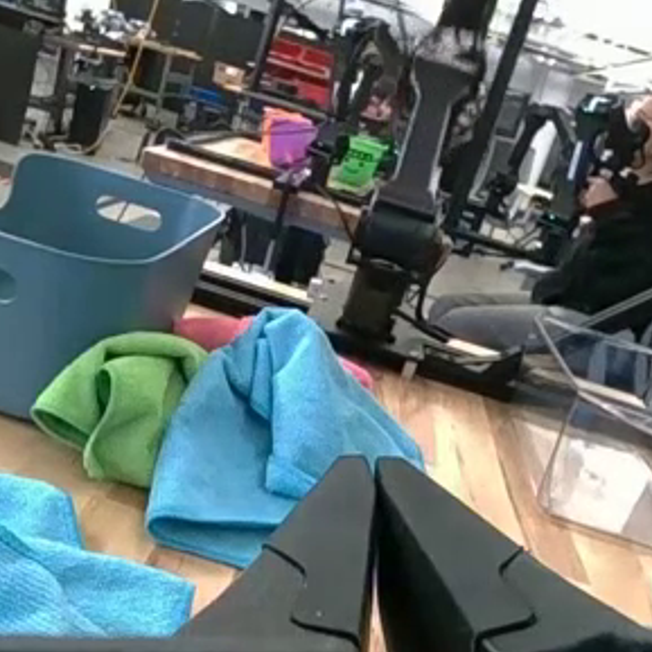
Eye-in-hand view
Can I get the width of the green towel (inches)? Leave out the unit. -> 2.6
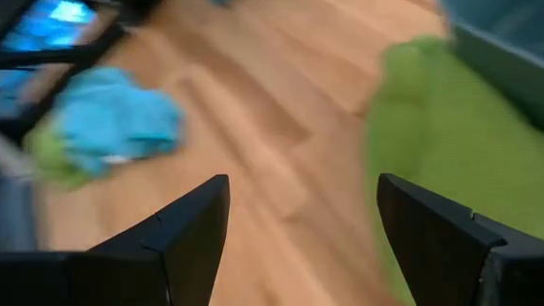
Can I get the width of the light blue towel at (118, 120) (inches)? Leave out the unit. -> 7.1
